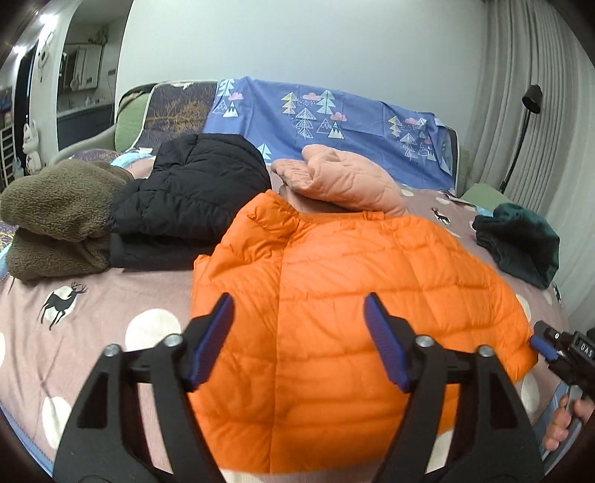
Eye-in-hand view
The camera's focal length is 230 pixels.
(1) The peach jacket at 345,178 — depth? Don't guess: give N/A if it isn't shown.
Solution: 30.8 cm.
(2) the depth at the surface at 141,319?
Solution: 19.7 cm.
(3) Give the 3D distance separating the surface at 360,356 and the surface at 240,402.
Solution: 8.9 cm.
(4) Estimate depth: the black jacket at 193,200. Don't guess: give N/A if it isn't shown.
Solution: 25.6 cm.
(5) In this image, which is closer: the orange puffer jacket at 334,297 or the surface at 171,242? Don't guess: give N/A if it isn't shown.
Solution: The orange puffer jacket at 334,297.
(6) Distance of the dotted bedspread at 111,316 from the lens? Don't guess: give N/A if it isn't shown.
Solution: 18.7 cm.
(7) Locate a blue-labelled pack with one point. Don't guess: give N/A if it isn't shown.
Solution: N/A
